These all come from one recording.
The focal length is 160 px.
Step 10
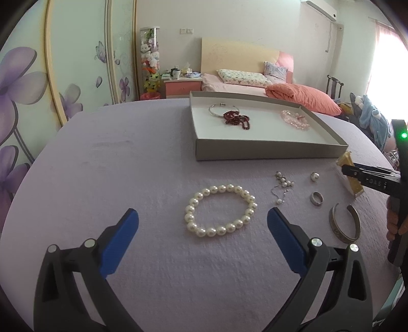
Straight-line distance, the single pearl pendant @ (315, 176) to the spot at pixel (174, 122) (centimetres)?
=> 26.4
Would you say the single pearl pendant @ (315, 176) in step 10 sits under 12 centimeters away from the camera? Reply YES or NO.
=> NO
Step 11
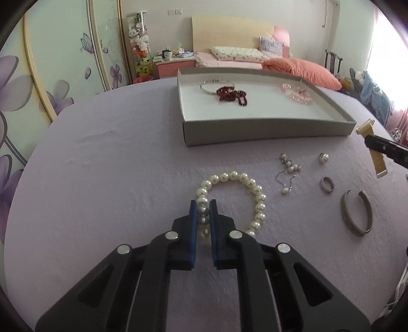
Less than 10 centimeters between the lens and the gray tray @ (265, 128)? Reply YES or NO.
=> NO
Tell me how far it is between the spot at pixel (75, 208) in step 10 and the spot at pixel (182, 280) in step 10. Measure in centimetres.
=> 15.2
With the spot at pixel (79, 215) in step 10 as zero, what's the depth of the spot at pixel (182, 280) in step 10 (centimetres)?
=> -2.9
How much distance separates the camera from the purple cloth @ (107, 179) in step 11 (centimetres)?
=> 15.2
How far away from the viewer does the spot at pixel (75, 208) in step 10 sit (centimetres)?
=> 14.1
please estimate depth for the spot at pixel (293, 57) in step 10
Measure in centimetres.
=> 181.0
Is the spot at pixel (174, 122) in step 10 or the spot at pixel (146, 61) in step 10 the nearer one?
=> spot at pixel (174, 122) in step 10
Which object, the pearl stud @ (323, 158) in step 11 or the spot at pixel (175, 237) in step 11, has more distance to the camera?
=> pearl stud @ (323, 158) in step 11
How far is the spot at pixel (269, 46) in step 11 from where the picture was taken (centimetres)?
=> 156.1
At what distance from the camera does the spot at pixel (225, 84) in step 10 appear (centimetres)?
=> 158.7
